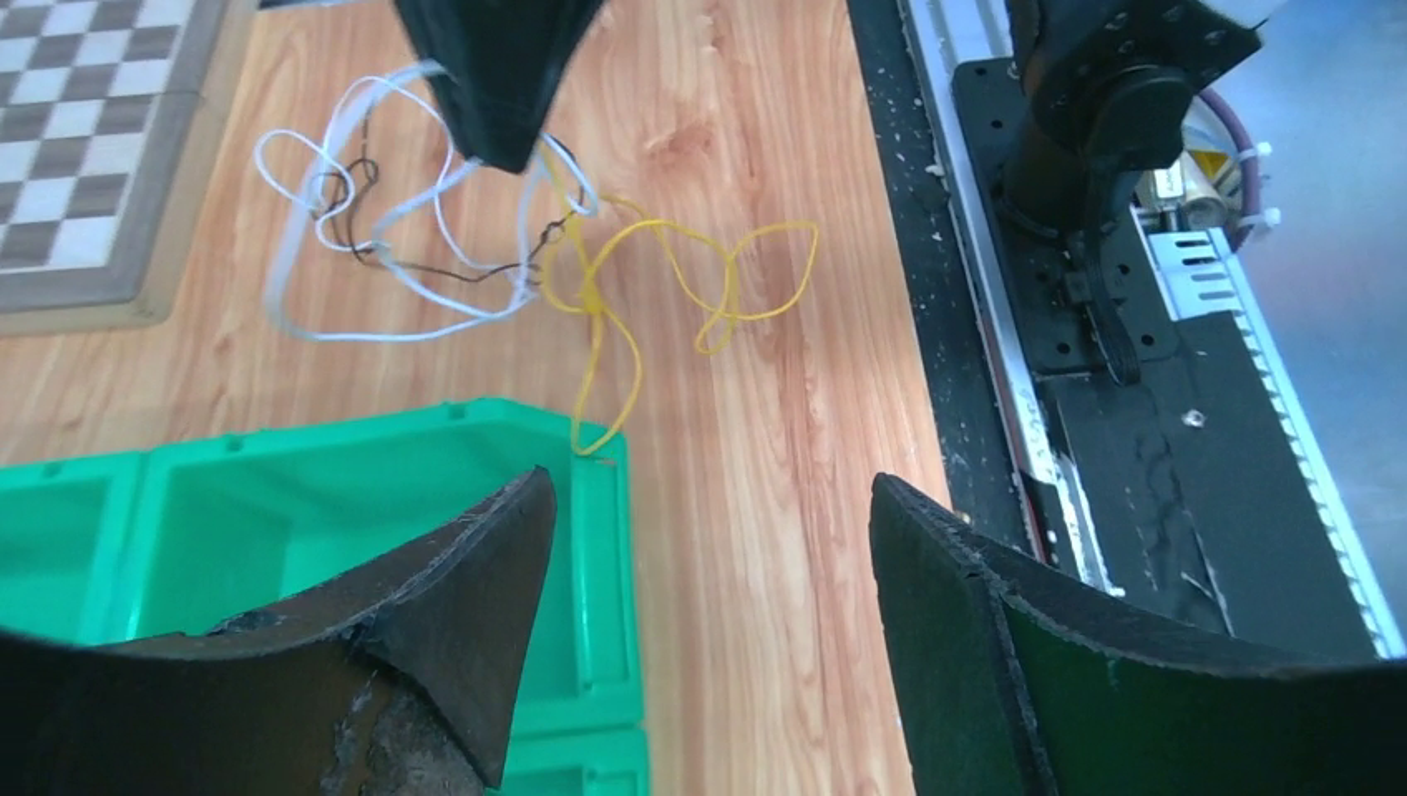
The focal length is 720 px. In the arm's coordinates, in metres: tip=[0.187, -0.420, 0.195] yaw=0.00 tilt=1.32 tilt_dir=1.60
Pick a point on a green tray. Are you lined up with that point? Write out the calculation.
Green tray: at (168, 538)
Going straight down, the gripper lands at: (757, 617)
Gap right in the image ≈ -0.219 m
Gap up in the image ≈ 0.018 m
Image right, in the arm's axes = (cos(yaw), sin(yaw)) = (cos(0.00), sin(0.00)) = (1.000, 0.000)
Image up, in the arm's axes = (-sin(yaw), cos(yaw)) = (0.000, 1.000)
Move = gap right · image right + gap up · image up = -0.219 · (1.000, 0.000) + 0.018 · (0.000, 1.000) = (-0.219, 0.018) m
Target = tip + move = (0.187, -0.420) + (-0.219, 0.018) = (-0.032, -0.402) m
Length of the move = √((-0.219)² + 0.018²) = 0.220 m
Lined up (within 0.02 m)? 0.220 ≥ 0.02, so no
